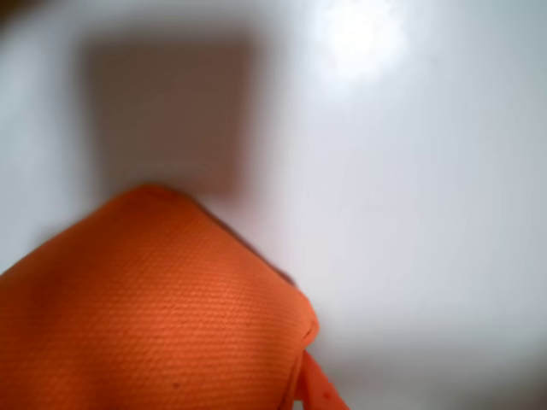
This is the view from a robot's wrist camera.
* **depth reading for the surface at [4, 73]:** 2 inches
